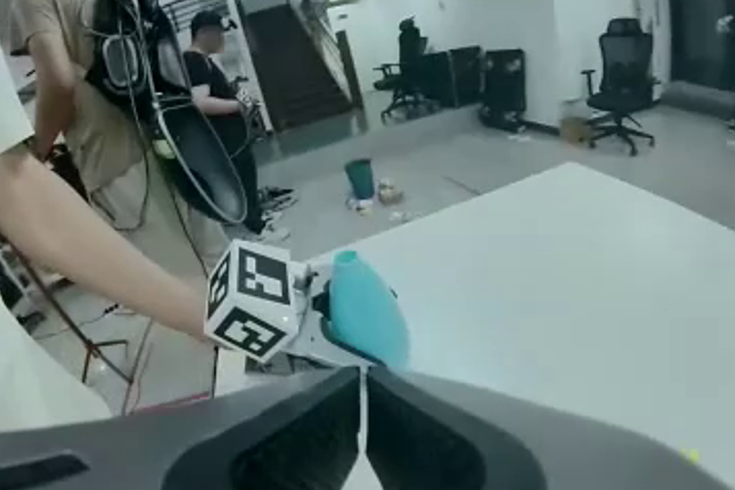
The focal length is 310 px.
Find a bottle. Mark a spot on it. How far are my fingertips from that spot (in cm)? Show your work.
Where the fingertips would meet: pixel (342, 367), depth ≈ 10.7 cm
Bottle: pixel (369, 309), depth ≈ 29.9 cm
Ahead = object depth − fingertip depth = 29.9 − 10.7 = 19.2 cm
Right of the fingertips ≈ 1.5 cm
Down from the fingertips ≈ 3.4 cm
Straight-line distance = √(ahead² + right² + down²) = √(19.2² + 1.5² + 3.4²) = 19.6 cm
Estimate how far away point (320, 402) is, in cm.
8.3
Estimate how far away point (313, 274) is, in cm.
33.9
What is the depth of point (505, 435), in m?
0.06
